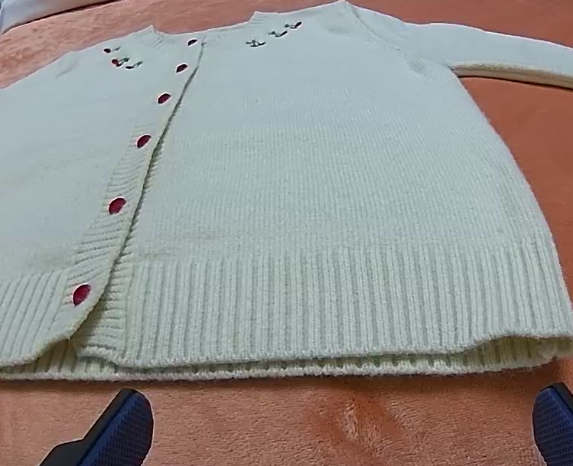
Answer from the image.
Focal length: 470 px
depth at point column 378, row 303	213 mm
point column 174, row 34 distance from lens	634 mm
point column 81, row 191 z distance from camera	312 mm
sensor-to-point column 317, row 339 distance	203 mm
